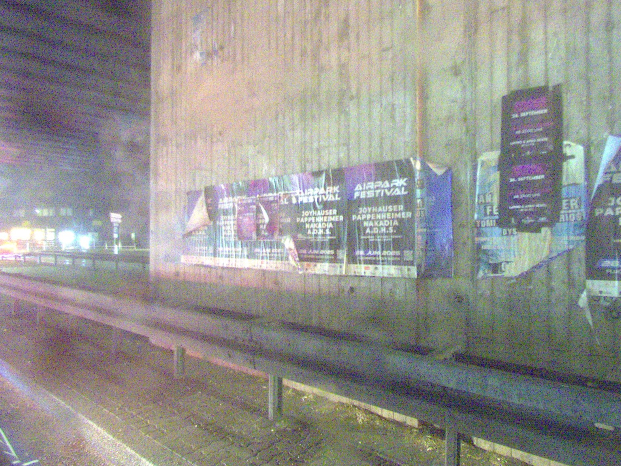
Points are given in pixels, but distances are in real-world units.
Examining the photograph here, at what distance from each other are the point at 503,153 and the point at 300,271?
5.92 ft

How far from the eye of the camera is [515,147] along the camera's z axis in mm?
2411

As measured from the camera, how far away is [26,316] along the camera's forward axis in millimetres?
6947

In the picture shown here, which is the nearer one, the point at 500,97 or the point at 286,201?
the point at 500,97

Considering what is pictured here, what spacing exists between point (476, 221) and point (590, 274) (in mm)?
668

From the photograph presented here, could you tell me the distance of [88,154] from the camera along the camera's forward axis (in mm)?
16584

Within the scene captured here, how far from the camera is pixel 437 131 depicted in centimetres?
273

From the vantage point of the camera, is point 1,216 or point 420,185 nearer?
point 420,185

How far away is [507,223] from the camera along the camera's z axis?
2392mm

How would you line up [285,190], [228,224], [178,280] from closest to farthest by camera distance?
[285,190] < [228,224] < [178,280]

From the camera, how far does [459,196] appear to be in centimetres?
261

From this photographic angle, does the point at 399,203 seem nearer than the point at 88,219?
Yes

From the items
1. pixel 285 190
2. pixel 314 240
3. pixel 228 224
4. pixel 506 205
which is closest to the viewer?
pixel 506 205

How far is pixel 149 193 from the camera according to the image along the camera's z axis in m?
5.00

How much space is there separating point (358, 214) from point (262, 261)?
3.69 feet

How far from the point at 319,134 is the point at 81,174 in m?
21.9

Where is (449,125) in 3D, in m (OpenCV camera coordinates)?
(0.94, -0.71, 2.65)

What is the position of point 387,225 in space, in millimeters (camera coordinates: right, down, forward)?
(560, -54, 2864)

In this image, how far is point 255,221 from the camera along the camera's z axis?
380 cm

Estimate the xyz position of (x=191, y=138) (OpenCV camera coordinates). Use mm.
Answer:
(-1347, -1040, 4449)

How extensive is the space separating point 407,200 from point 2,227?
243 ft

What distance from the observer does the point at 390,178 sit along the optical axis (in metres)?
2.88

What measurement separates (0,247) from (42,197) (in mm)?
33091
